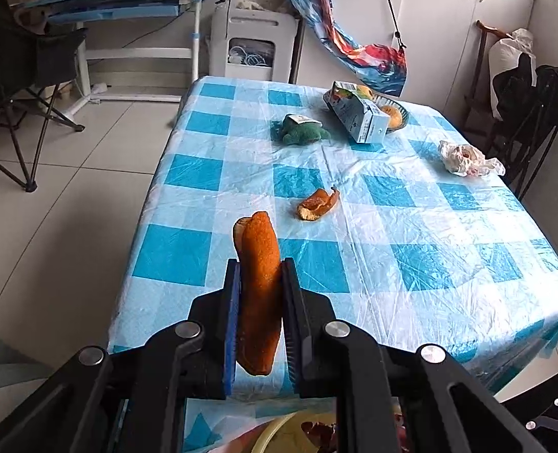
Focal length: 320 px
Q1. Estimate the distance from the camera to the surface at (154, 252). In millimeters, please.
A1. 234

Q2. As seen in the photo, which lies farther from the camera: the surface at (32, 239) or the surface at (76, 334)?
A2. surface at (32, 239)

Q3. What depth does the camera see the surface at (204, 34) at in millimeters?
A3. 1158

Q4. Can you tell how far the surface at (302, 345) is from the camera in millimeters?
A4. 78

